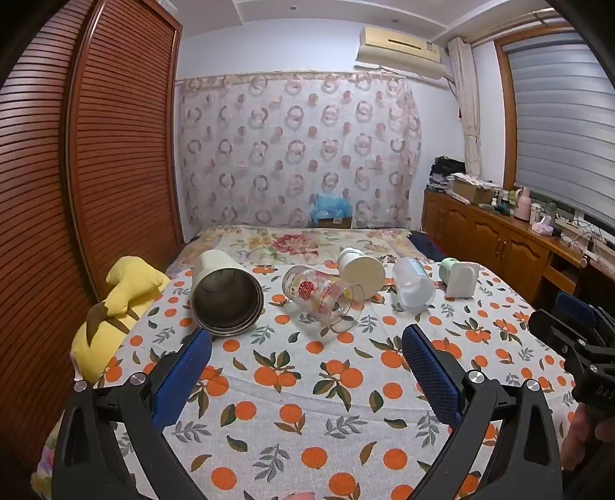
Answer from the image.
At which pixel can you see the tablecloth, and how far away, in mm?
[308, 385], 216 millimeters
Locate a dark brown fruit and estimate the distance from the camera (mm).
I'd need a view that shows the dark brown fruit, and this one doesn't.
